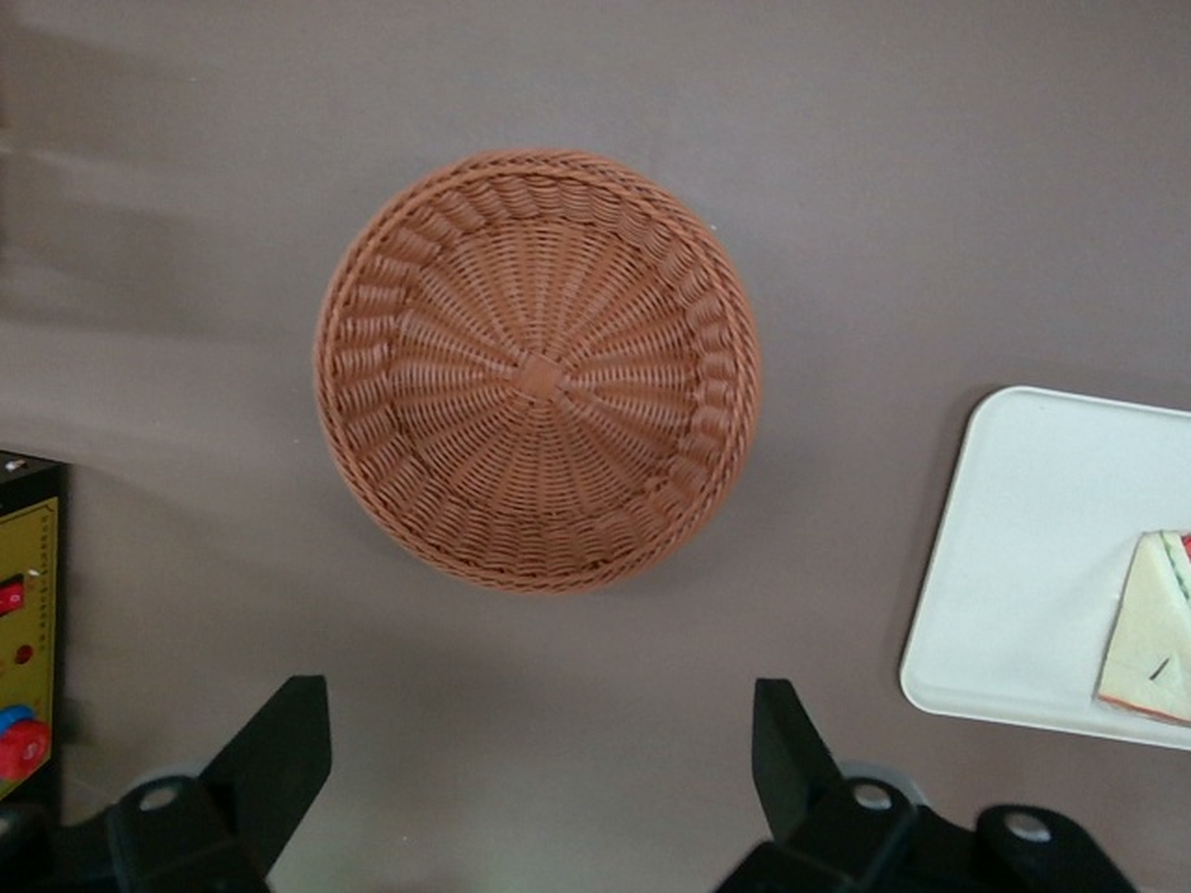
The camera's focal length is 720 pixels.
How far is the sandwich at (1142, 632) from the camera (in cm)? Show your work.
True size ~ 13.3 cm
Edges: (1142, 534), (1142, 713)
Size in pixels = 713 - 534 = 179 px
Distance = focal length * true size / size in pixels = 720 * 13.3 / 179 = 53.5 cm
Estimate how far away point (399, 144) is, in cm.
49.2
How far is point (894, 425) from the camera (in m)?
0.53
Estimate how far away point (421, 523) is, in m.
0.51
